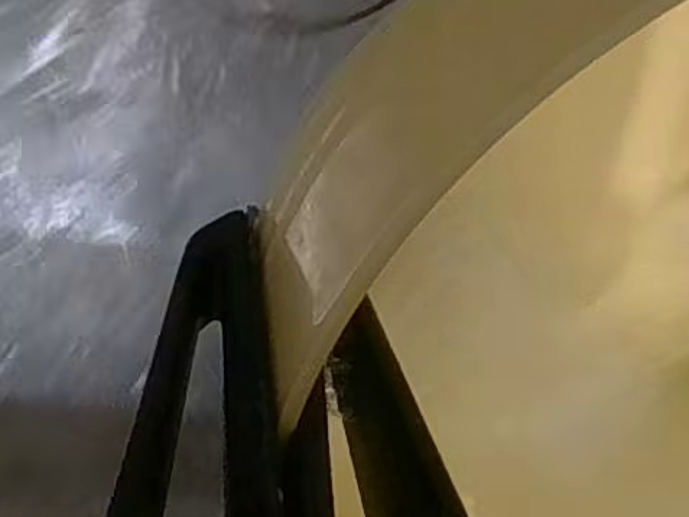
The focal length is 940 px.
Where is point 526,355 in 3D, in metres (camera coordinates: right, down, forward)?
(0.032, 0.018, 0.182)

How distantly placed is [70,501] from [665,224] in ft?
0.933

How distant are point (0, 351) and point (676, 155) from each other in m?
0.277

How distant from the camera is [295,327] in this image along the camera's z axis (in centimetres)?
10.7

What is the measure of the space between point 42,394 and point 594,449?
0.258m

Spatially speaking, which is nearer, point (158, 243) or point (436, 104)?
point (436, 104)

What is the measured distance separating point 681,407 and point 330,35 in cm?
25.1

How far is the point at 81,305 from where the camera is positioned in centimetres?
37.8

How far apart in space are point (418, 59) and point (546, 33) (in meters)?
0.020

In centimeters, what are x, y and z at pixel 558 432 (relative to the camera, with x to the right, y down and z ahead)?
(3.8, 3.2, 18.3)

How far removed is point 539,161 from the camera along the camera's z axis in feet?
0.555

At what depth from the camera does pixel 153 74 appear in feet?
1.194

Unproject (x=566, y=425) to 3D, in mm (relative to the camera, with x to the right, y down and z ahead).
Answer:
(40, 31, 183)

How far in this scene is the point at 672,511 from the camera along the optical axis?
17.7cm

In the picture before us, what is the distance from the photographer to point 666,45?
16.1cm

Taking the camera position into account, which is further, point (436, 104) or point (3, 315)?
point (3, 315)

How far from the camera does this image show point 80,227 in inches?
14.51

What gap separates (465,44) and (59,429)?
12.39 inches

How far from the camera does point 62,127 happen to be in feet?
1.159

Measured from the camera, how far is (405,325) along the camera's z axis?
173 millimetres
